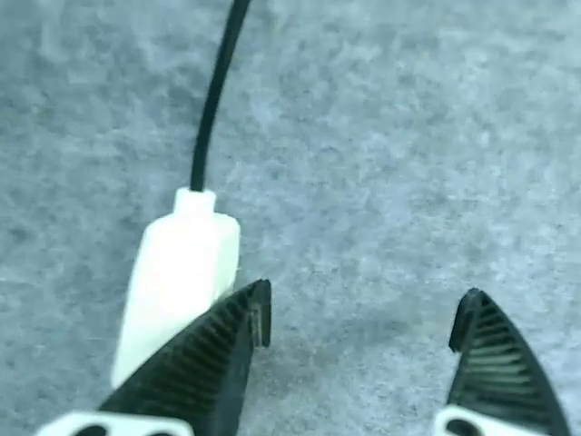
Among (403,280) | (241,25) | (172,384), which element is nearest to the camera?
(172,384)

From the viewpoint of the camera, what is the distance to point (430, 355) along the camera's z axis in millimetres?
149

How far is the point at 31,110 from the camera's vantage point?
12.1cm

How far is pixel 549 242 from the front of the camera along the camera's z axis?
0.422 ft

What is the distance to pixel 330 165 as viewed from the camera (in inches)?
5.01

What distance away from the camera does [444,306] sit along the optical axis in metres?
0.141

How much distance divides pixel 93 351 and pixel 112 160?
72 mm

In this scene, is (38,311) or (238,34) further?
(38,311)

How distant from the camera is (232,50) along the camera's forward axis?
116mm

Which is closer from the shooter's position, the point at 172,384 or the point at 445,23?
the point at 172,384

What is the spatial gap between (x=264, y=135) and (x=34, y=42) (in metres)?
0.069

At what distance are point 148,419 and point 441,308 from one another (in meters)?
0.101

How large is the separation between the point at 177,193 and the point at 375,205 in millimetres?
62

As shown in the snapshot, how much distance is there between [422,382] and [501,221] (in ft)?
0.218

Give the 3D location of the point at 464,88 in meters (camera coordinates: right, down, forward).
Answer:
(0.047, -0.038, 0.120)

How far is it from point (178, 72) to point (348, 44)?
0.049 metres

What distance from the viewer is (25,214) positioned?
0.132 m

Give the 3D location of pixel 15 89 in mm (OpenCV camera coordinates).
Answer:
(-83, -38, 119)

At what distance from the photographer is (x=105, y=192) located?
130 millimetres

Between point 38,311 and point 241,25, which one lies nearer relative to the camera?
point 241,25

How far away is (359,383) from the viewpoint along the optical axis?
153 millimetres

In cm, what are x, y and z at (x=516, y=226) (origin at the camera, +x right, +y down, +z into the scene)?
(6.7, 0.2, 12.8)

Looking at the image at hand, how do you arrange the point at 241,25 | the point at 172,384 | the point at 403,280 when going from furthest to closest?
the point at 403,280
the point at 241,25
the point at 172,384
